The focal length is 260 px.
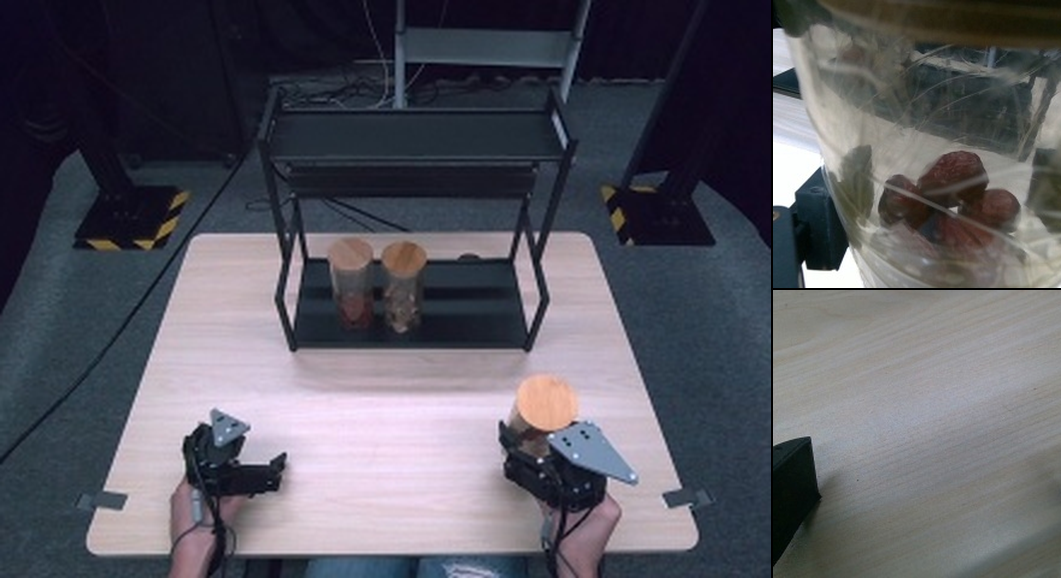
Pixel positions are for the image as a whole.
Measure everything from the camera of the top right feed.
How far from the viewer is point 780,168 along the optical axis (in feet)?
0.90

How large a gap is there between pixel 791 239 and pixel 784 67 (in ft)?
1.63

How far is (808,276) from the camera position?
0.612 ft

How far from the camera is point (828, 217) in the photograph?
7.1 centimetres

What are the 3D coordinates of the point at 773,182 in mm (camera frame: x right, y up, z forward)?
(-139, -37, 257)

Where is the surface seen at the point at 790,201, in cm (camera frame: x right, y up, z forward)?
(-11.4, -5.2, 23.9)

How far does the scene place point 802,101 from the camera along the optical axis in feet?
1.25

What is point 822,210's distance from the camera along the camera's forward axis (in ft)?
0.23

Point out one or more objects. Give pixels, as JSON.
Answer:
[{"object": "jar", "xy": [973, 151]}]

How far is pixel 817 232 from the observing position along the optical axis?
71 mm

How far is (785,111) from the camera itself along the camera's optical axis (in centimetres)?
36.1

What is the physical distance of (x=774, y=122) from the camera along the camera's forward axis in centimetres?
33.9
